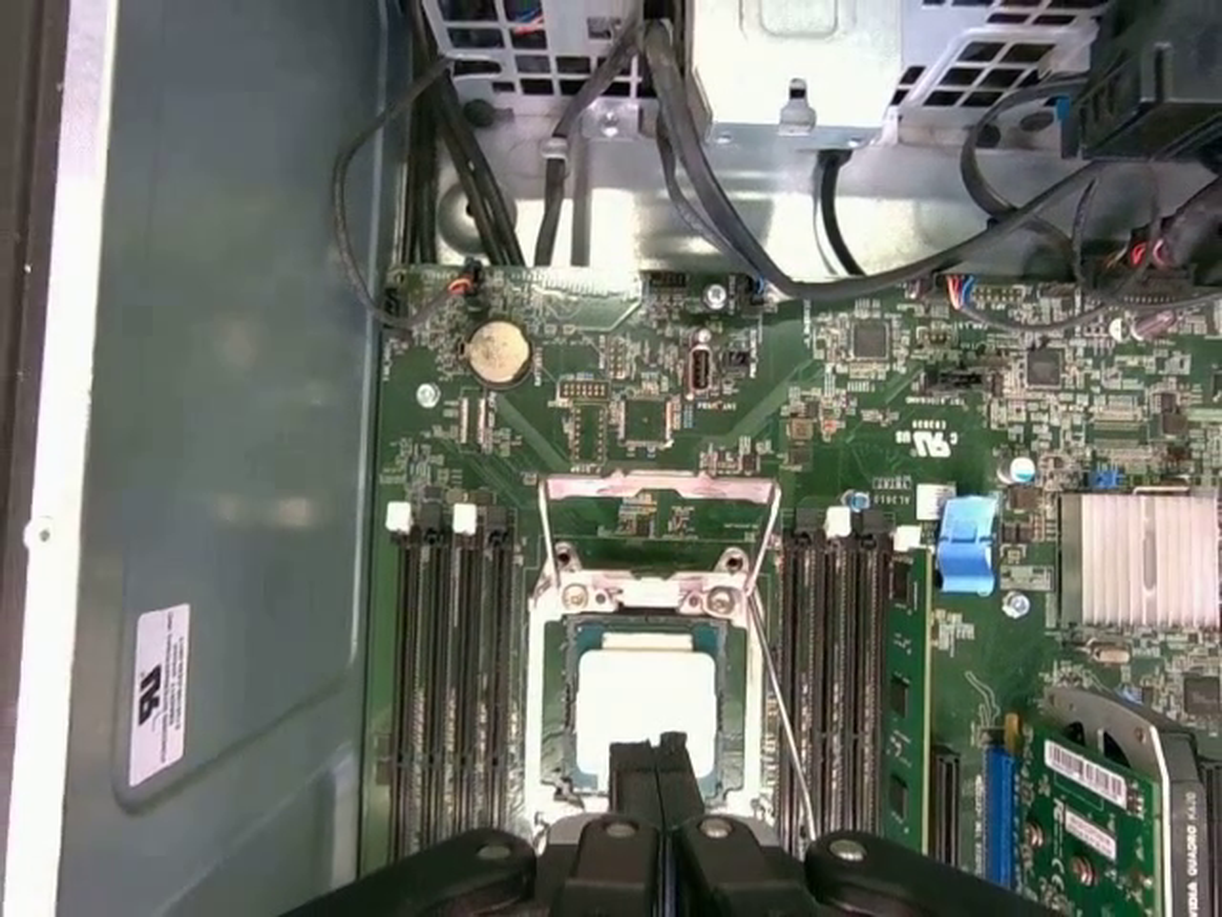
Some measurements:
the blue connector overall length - 0.031 metres
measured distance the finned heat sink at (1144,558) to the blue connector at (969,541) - 0.054 metres
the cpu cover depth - 0.241 metres
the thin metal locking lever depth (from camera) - 0.235 metres
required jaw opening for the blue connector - 0.018 metres
